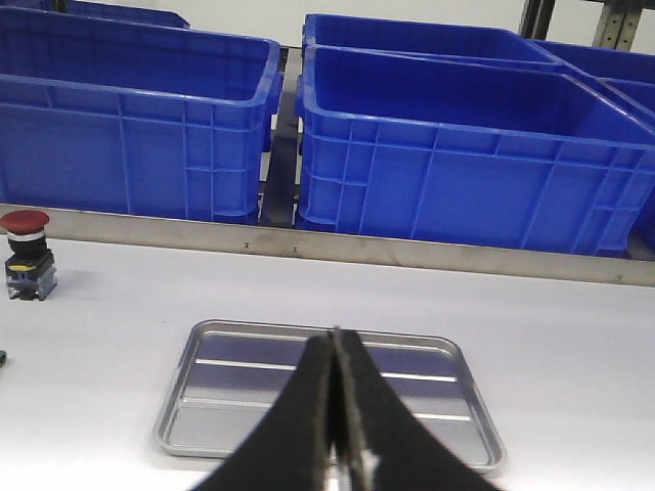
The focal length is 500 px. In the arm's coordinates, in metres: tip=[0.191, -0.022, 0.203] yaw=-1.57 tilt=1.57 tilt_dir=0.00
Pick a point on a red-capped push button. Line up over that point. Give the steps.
Red-capped push button: at (24, 222)
Going straight down, the gripper lands: below the picture
Gap right in the picture ≈ -0.253 m
Gap up in the picture ≈ 0.313 m
Picture right, in the arm's axes = (cos(yaw), sin(yaw)) = (cos(-1.57), sin(-1.57)) = (0.001, -1.000)
Picture up, in the arm's axes = (-sin(yaw), cos(yaw)) = (1.000, 0.001)
Move = gap right × picture right + gap up × picture up = -0.253 × (0.001, -1.000) + 0.313 × (1.000, 0.001) = (0.313, 0.253) m
Goal = tip + move = (0.191, -0.022) + (0.313, 0.253) = (0.504, 0.231) m
Length of the move = √(0.313² + 0.253²) = 0.402 m
Lined up before moving (within 0.02 m)? 0.402 ≥ 0.02, so no
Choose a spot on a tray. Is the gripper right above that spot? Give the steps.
Tray: at (235, 367)
Going straight down, the gripper lands: below the picture
Gap right in the picture ≈ -0.056 m
Gap up in the picture ≈ 0.242 m
Picture right, in the arm's axes = (cos(yaw), sin(yaw)) = (cos(-1.57), sin(-1.57)) = (0.001, -1.000)
Picture up, in the arm's axes = (-sin(yaw), cos(yaw)) = (1.000, 0.001)
Move = gap right × picture right + gap up × picture up = -0.056 × (0.001, -1.000) + 0.242 × (1.000, 0.001) = (0.242, 0.056) m
Goal = tip + move = (0.191, -0.022) + (0.242, 0.056) = (0.433, 0.034) m
Length of the move = √(0.242² + 0.056²) = 0.248 m
Lined up (within 0.02 m)? 0.248 ≥ 0.02, so no
